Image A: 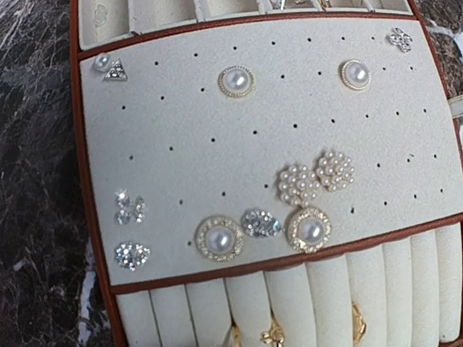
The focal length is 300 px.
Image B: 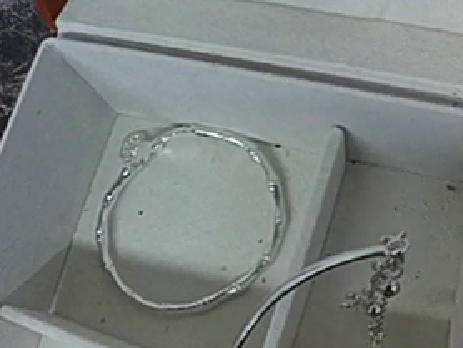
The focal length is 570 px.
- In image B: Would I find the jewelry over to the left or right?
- Left
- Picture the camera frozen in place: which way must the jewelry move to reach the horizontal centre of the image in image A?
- Left
